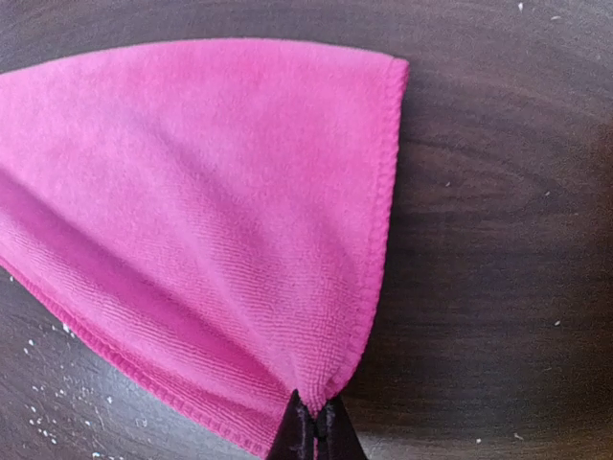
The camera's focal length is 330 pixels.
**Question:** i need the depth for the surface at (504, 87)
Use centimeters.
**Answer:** About 12.0 centimeters from the camera.

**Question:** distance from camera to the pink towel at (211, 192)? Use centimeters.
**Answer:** Around 12.1 centimeters.

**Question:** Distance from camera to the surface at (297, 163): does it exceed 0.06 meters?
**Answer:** yep

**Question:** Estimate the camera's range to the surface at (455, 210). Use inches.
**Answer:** Close to 4.6 inches.

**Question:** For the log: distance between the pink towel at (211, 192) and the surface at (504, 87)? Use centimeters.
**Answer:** 13.5 centimeters or so.

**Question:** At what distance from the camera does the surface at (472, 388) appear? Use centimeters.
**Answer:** Its depth is about 10.9 centimeters.

